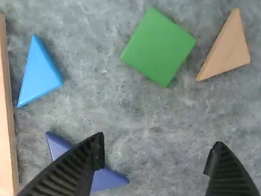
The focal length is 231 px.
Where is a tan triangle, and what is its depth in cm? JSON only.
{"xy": [226, 47], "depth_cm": 15.2}
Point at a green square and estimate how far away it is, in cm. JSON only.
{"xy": [157, 46], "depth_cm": 14.9}
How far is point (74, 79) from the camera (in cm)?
16.0
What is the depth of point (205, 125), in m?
0.170
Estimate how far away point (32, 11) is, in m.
0.150
